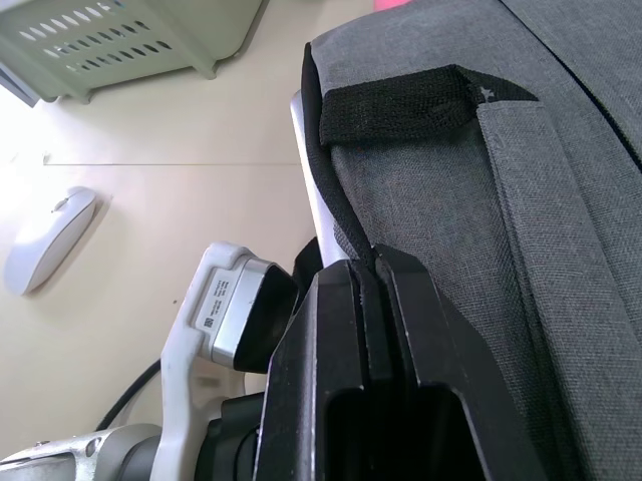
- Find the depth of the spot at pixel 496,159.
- 10.3 centimetres
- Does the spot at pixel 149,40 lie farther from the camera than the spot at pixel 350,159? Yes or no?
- Yes
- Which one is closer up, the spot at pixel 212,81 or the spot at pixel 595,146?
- The spot at pixel 595,146
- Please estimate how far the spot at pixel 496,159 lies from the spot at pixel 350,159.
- 4.2 centimetres
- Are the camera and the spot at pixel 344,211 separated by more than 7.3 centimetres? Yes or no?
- Yes
